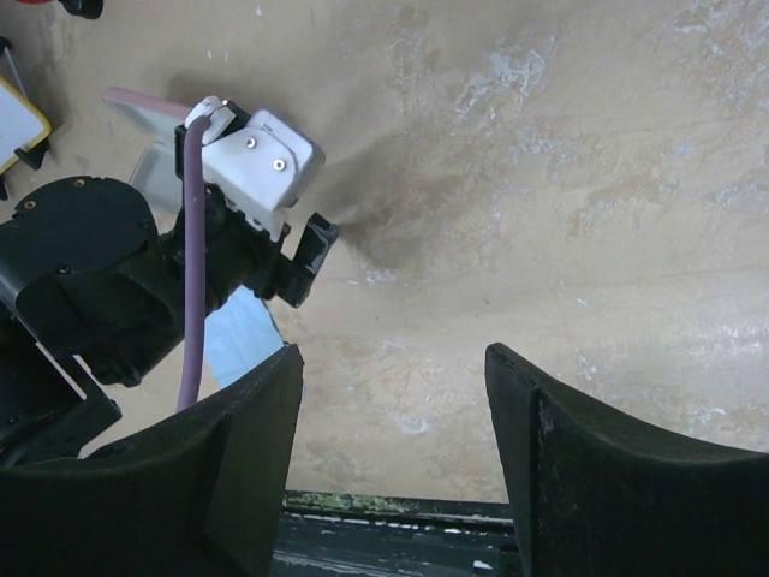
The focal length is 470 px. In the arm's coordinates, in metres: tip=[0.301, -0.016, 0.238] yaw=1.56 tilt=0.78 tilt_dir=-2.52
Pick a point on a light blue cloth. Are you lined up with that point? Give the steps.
Light blue cloth: at (242, 333)
Where the gripper would land if it went straight down: (550, 237)
Error right in the picture: about -0.325 m
Error up in the picture: about -0.135 m
Picture right, in the arm's axes = (cos(yaw), sin(yaw)) = (cos(1.56), sin(1.56)) = (0.011, 1.000)
Picture up, in the arm's axes = (-sin(yaw), cos(yaw)) = (-1.000, 0.011)
Move = error right * picture right + error up * picture up = -0.325 * (0.011, 1.000) + (-0.135) * (-1.000, 0.011) = (0.131, -0.326) m
New position = tip + move = (0.301, -0.016) + (0.131, -0.326) = (0.432, -0.342) m
Distance to move = sqrt(0.131^2 + (-0.326)^2) = 0.351 m
Lined up (within 0.02 m)? 0.351 >= 0.02, so no
